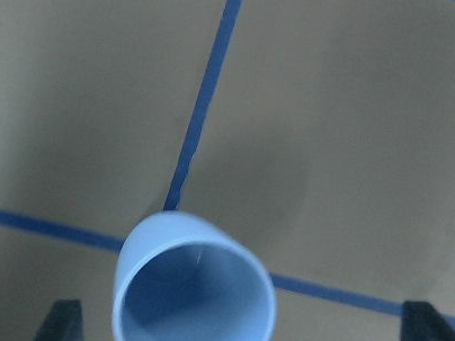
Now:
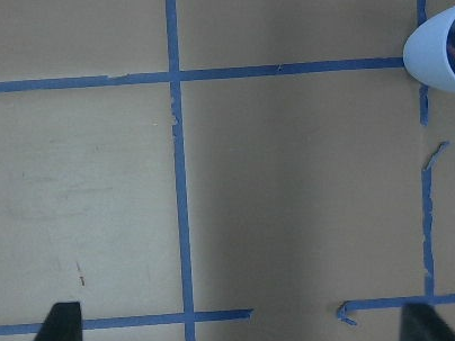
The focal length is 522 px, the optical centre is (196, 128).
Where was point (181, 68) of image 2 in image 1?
out of view
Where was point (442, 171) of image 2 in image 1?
out of view
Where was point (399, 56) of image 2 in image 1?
[124, 240]
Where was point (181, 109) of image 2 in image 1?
out of view
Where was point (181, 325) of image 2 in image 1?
out of view
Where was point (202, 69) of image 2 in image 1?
out of view
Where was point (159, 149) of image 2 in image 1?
out of view
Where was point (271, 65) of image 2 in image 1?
out of view
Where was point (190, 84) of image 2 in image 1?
out of view
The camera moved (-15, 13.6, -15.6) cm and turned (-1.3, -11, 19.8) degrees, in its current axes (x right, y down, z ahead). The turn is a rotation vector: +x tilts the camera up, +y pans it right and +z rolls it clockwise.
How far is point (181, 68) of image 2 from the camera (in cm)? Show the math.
Match in image 1: out of view, so can't triangulate
Depth ≈ 50.1 cm
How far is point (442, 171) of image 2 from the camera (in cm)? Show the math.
Match in image 1: out of view, so can't triangulate
Depth ≈ 51.3 cm
